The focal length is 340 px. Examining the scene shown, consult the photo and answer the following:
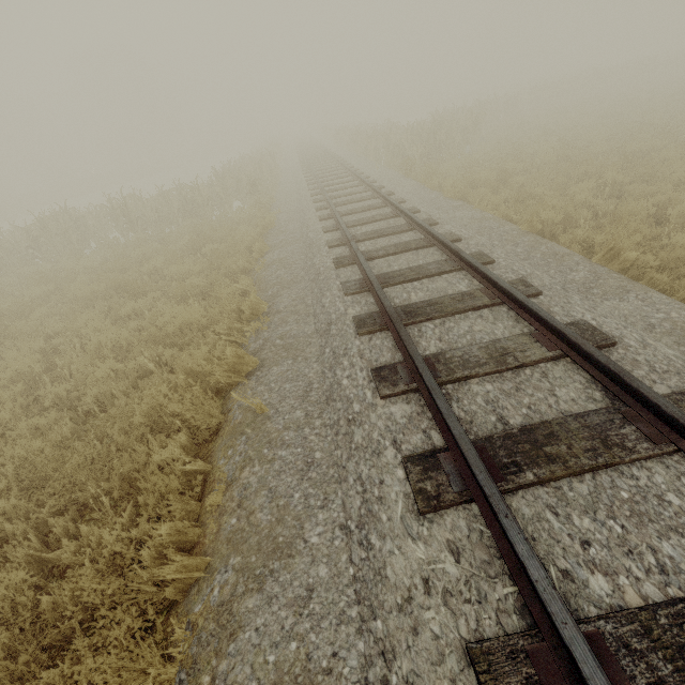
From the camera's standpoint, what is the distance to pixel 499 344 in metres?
3.79

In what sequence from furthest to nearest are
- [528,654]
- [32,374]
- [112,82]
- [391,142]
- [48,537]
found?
[112,82] → [391,142] → [32,374] → [48,537] → [528,654]

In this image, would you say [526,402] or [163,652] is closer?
[163,652]

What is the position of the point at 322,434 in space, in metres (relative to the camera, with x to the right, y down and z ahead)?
(-0.20, 0.92, 3.45)

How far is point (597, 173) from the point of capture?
28.9ft

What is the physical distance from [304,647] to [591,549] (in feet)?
6.11

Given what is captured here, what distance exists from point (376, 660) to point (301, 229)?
942cm

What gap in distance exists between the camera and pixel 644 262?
5234 mm

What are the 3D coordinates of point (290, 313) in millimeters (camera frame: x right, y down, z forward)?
(-866, -491, 5711)

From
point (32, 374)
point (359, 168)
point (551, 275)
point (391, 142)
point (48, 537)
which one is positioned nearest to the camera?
point (48, 537)

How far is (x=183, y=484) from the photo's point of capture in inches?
149

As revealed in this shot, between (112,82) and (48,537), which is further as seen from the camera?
(112,82)

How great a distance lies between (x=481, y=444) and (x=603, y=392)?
1.31m

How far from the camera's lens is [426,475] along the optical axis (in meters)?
2.65

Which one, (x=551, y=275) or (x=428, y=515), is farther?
(x=551, y=275)

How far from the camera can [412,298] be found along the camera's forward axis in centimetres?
510

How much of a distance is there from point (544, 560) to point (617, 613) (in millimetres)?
377

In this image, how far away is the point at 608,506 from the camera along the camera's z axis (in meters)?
2.30

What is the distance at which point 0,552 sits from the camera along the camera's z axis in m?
3.32

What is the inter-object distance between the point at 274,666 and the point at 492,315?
4.00 meters

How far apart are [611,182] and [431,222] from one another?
5.04m
